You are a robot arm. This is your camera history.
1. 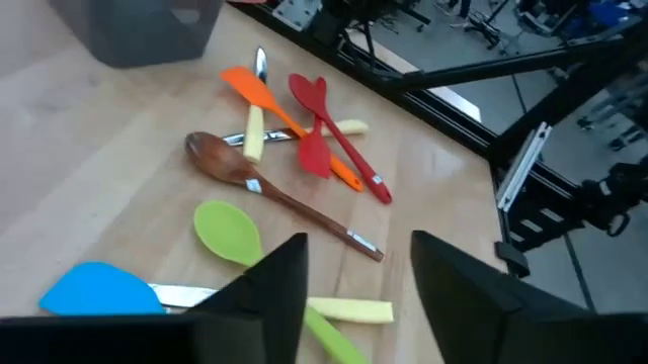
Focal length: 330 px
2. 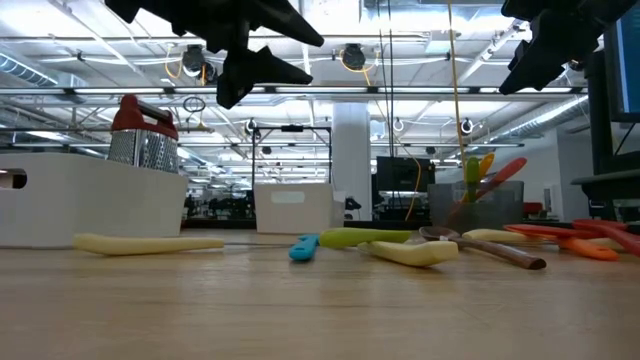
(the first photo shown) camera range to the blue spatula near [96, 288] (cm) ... 21.2
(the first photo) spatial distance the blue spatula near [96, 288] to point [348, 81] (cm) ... 42.9
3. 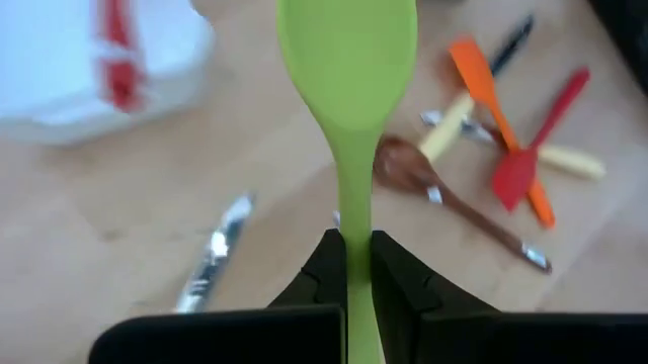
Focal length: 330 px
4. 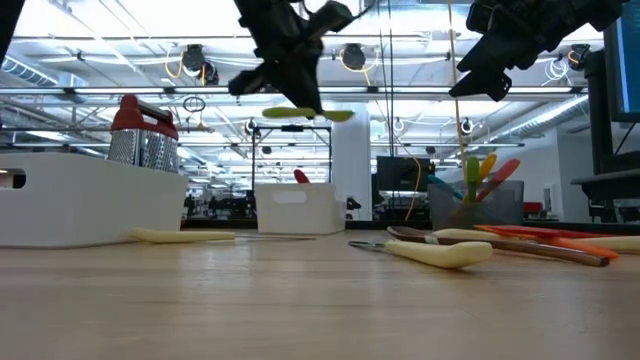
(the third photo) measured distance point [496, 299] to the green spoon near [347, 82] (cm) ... 29.5
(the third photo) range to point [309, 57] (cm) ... 8.5
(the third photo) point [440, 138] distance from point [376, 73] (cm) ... 21.8
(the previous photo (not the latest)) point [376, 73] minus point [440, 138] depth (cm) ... -19.9
